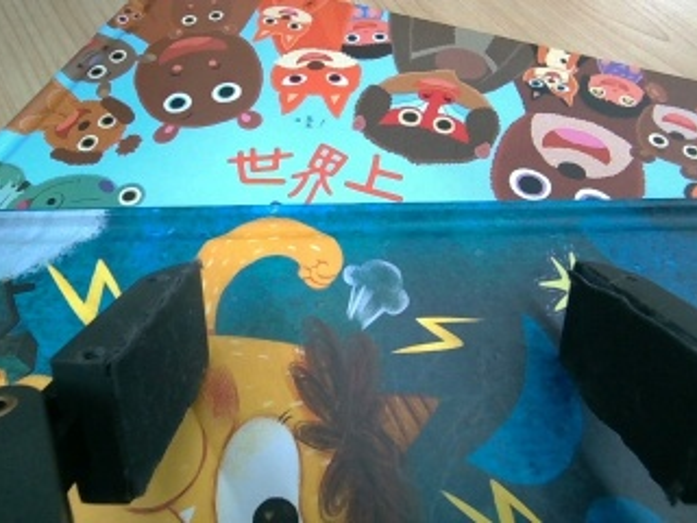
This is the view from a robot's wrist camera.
sensor-to-dark blue cover at (x=408, y=327) distance:
4.2 inches.
closest between the surface at (x=369, y=306) and the light blue book at (x=321, y=120):
The surface at (x=369, y=306).
distance camera to the surface at (x=567, y=271):
4.4 inches.
